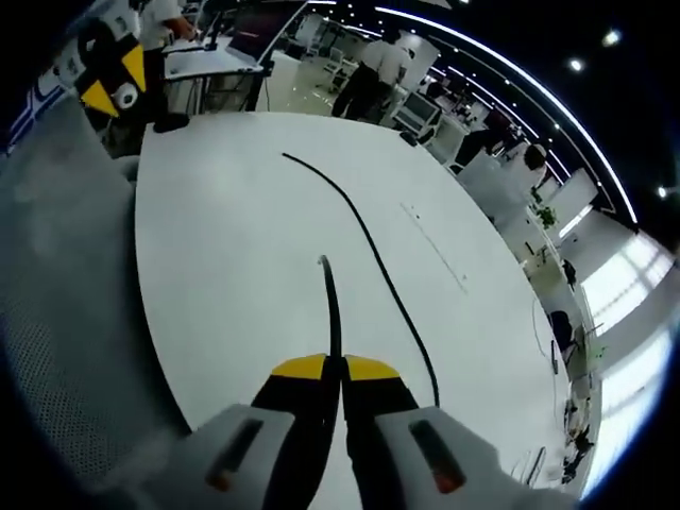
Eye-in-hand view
d_depth(the spot at pixel (420,86), the spot at pixel (228,207)): 362.1 cm.
the spot at pixel (265,281) range from camera: 28.7 cm.
camera range gap the spot at pixel (502,190) over the spot at pixel (291,193): 60.4 cm.
